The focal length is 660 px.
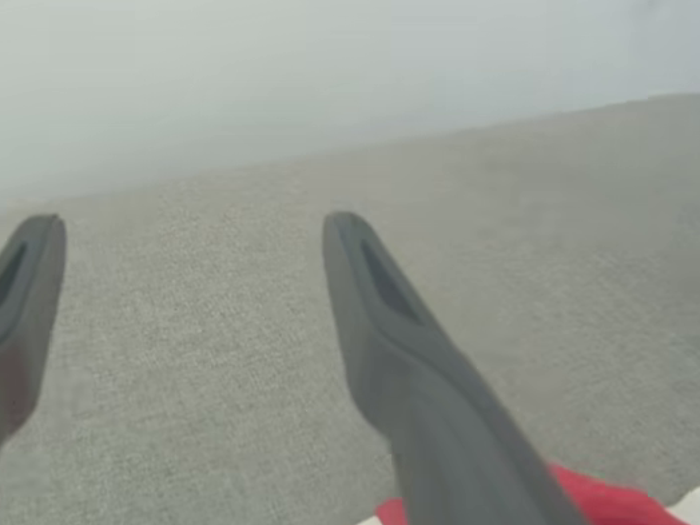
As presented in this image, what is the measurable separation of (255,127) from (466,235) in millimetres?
316

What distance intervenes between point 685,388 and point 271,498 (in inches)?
7.52

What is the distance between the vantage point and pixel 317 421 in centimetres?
27.7

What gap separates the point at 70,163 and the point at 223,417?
38.9 cm

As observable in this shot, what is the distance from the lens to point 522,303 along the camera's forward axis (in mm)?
354

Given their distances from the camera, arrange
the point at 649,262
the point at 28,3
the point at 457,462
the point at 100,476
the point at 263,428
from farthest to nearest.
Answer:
the point at 28,3
the point at 649,262
the point at 263,428
the point at 100,476
the point at 457,462

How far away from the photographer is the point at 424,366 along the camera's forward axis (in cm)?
7.9

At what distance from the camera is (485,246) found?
0.390 m

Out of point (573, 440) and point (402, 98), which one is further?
point (402, 98)

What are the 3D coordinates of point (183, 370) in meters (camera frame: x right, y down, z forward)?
(-0.073, 0.048, 0.288)

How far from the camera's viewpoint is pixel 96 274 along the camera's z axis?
1.090ft

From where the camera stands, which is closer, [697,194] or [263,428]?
[263,428]

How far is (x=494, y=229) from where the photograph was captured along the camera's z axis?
40.8cm

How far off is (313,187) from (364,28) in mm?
277

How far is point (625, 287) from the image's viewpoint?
1.227 ft

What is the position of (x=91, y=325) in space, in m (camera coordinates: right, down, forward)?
(-0.123, 0.031, 0.301)

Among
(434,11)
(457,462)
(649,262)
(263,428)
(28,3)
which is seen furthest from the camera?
(434,11)

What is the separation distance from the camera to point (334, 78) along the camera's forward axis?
656mm

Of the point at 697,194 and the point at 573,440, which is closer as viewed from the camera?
the point at 573,440

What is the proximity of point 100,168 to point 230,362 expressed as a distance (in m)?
0.365

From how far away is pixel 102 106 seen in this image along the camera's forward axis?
549 millimetres

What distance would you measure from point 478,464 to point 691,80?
1.009 metres

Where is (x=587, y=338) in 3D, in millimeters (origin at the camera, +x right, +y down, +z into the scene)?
(109, 34, 340)
